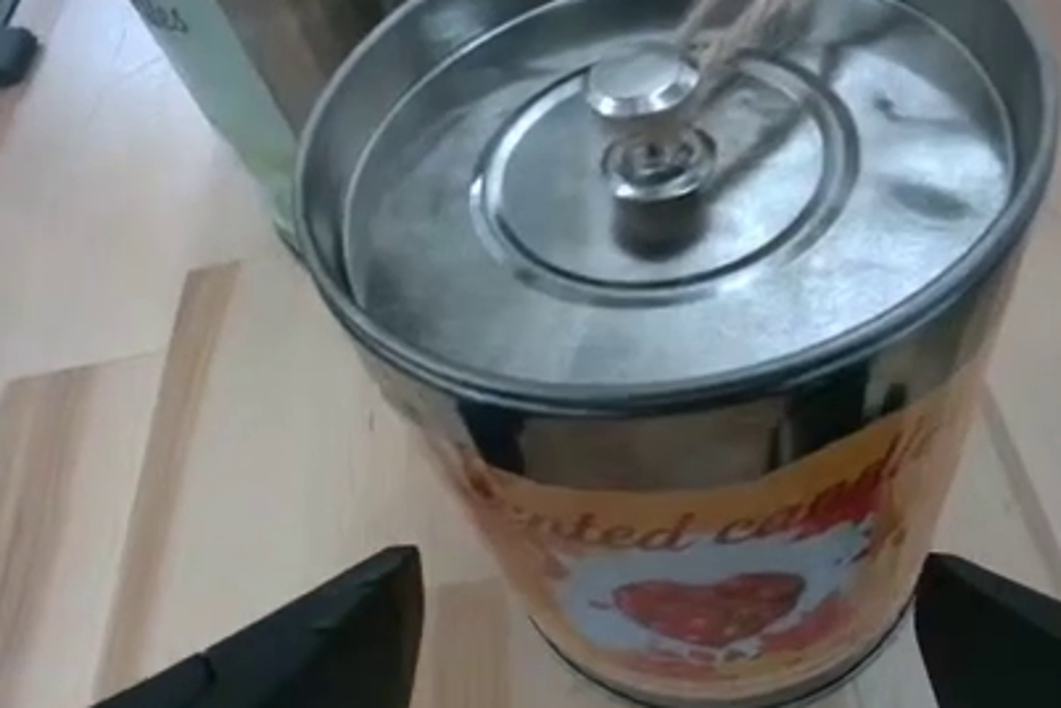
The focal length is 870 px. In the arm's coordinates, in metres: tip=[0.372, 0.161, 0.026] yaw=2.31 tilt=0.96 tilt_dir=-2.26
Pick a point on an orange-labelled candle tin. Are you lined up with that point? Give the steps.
Orange-labelled candle tin: at (676, 305)
Where the gripper would land, going straight down: (681, 590)
Offset right in the image: about 0.006 m
Offset up in the image: about 0.001 m
Image right, in the arm's axes = (cos(yaw), sin(yaw)) = (cos(2.31), sin(2.31)) = (-0.674, 0.739)
Image up, in the arm's axes = (-sin(yaw), cos(yaw)) = (-0.739, -0.674)
Move = offset right * image right + offset up * image up = 0.006 * (-0.674, 0.739) + 0.001 * (-0.739, -0.674) = (-0.005, 0.004) m
New position = tip + move = (0.372, 0.161) + (-0.005, 0.004) = (0.367, 0.165) m
Distance to move = sqrt((-0.005)^2 + 0.004^2) = 0.006 m
Lined up (within 0.02 m)? 0.006 < 0.02, so yes
